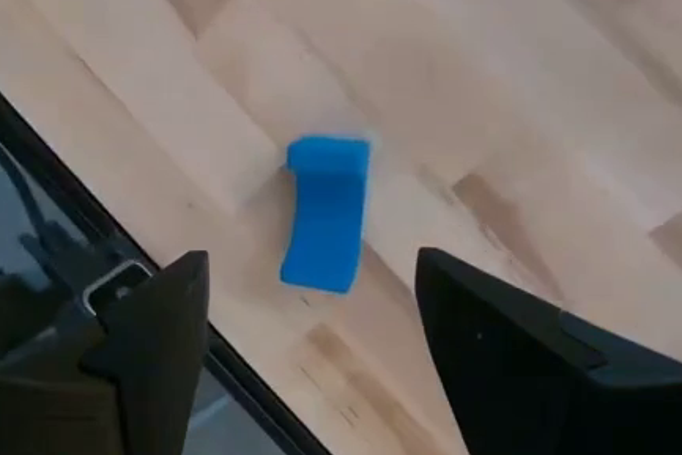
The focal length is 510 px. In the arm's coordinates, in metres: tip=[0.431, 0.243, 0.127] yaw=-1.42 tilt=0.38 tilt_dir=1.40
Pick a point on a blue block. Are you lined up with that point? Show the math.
Blue block: at (328, 159)
Going straight down, the gripper lands at: (398, 160)
Gap right in the picture: about -0.025 m
Gap up in the picture: about 0.003 m
Picture right, in the arm's axes = (cos(yaw), sin(yaw)) = (cos(-1.42), sin(-1.42)) = (0.150, -0.989)
Picture up, in the arm's axes = (-sin(yaw), cos(yaw)) = (0.989, 0.150)
Move = gap right * picture right + gap up * picture up = -0.025 * (0.150, -0.989) + 0.003 * (0.989, 0.150) = (-0.001, 0.025) m
Goal = tip + move = (0.431, 0.243) + (-0.001, 0.025) = (0.430, 0.268) m
Distance to move = sqrt((-0.001)^2 + 0.025^2) = 0.025 m
Lined up (within 0.02 m)? 0.025 >= 0.02, so no
